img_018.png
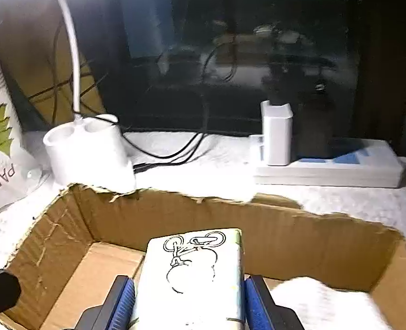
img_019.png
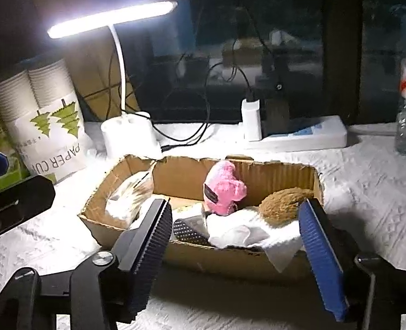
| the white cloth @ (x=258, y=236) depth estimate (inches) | 8.9 |
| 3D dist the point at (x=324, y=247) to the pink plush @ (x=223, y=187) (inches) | 9.1 |
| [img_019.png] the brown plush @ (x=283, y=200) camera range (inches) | 10.8 |
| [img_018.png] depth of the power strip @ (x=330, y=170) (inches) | 11.7 |
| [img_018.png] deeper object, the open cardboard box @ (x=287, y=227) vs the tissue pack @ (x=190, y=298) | open cardboard box |
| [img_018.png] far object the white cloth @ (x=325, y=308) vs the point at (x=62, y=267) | point at (x=62, y=267) |
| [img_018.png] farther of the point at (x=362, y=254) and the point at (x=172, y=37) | point at (x=172, y=37) |
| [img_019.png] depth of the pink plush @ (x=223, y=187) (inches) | 12.7 |
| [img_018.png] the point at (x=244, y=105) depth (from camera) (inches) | 17.9 |
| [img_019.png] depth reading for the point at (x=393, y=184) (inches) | 13.3 |
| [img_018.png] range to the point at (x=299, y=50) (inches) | 16.1 |
